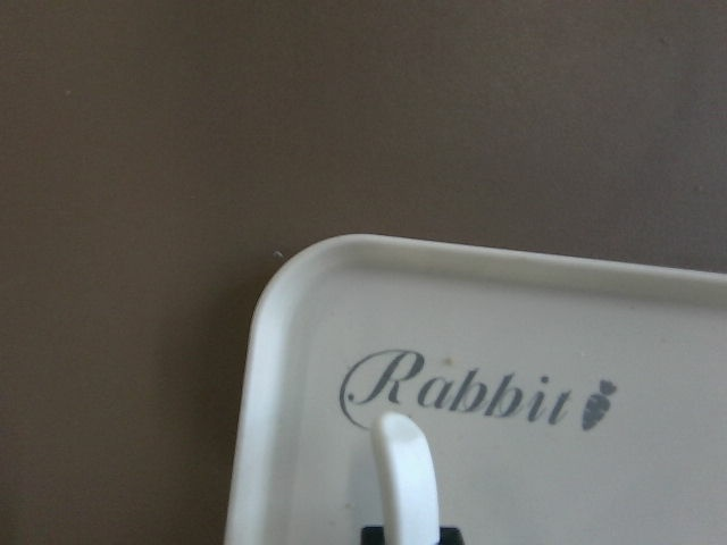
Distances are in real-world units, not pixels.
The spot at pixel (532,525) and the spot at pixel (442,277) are 8.3 cm apart.
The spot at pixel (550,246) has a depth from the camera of 17.3 cm.
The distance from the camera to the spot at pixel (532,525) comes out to 16.6 cm.
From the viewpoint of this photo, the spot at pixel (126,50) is 18.8 cm away.
